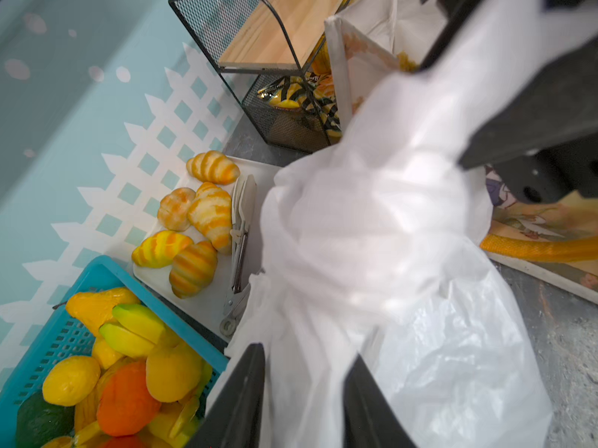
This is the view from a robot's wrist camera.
How far from the camera would you say point (71, 249) is, in centimetres? Digits only.
40
Find the distance between point (590, 347) and point (31, 238). Answer in centimetres. Digits only.
67
Say how far point (128, 18) is from point (71, 249). Answer in centimetres. Digits only.
35
